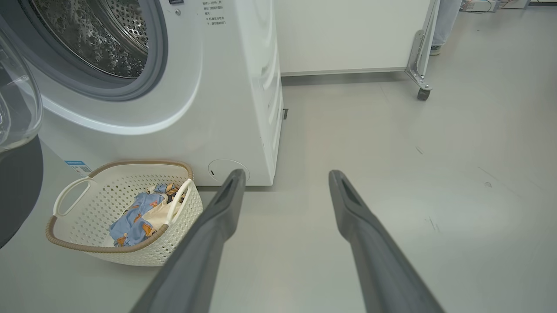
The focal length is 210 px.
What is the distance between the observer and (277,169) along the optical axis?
650 millimetres

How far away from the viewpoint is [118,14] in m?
0.556

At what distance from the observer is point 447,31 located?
3.563 feet

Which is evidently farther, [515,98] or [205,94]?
[515,98]

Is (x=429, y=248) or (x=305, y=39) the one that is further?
(x=305, y=39)

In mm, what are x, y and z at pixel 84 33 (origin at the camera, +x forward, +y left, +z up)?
(515, 487, 302)

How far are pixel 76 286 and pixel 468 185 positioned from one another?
38.25 inches

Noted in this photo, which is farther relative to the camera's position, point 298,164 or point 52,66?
point 298,164

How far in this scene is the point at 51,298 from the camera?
43.4 centimetres

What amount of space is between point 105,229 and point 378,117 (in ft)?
2.985

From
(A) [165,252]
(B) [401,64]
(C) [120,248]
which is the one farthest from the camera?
(B) [401,64]

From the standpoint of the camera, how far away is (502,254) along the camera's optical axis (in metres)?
0.419

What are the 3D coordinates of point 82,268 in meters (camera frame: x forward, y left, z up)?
(0.479, 0.459, -0.269)

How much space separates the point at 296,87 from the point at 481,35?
1355 mm

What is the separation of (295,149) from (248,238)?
324 mm

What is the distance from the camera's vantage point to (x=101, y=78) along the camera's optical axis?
43.8 centimetres

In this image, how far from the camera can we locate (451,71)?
100.6cm

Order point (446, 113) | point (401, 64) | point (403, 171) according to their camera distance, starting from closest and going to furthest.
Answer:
point (403, 171) → point (446, 113) → point (401, 64)

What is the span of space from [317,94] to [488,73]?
0.819 metres

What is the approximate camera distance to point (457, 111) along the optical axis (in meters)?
0.779

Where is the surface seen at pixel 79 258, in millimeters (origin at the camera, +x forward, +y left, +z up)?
(496, 482, -257)

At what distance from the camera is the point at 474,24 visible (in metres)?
1.519

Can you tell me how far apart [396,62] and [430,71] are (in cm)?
25.6
